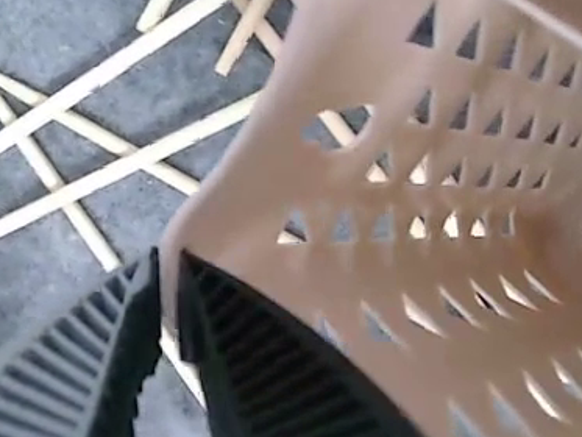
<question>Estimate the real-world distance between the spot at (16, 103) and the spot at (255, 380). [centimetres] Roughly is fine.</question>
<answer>17 centimeters</answer>
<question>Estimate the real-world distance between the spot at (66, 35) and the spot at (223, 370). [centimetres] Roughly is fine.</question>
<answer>16 centimeters</answer>
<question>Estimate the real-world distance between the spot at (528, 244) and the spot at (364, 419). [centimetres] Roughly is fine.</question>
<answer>16 centimeters</answer>
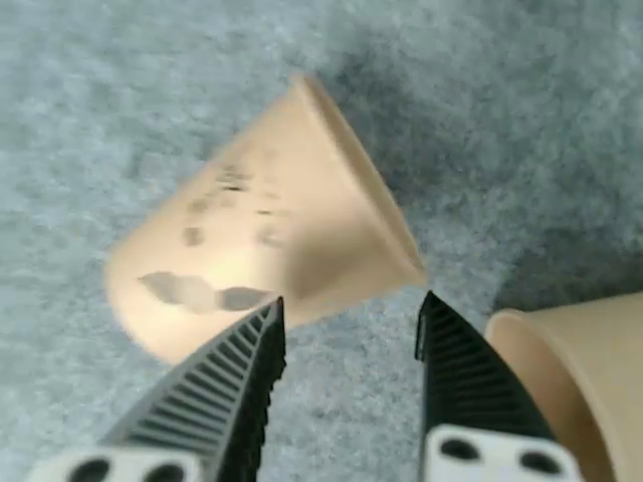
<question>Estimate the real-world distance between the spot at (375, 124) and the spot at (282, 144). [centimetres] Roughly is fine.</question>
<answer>6 centimeters</answer>
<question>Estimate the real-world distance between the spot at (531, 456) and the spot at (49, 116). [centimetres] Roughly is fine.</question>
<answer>19 centimeters</answer>
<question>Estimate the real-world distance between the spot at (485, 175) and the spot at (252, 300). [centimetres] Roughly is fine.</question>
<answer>10 centimeters</answer>
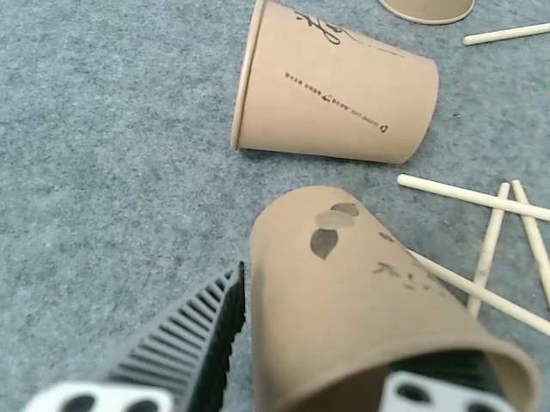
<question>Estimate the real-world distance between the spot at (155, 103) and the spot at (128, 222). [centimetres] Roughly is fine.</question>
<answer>8 centimeters</answer>
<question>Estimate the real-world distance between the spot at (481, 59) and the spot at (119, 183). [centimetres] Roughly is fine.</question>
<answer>24 centimeters</answer>
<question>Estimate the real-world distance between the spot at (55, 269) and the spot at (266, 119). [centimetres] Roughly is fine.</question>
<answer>12 centimeters</answer>
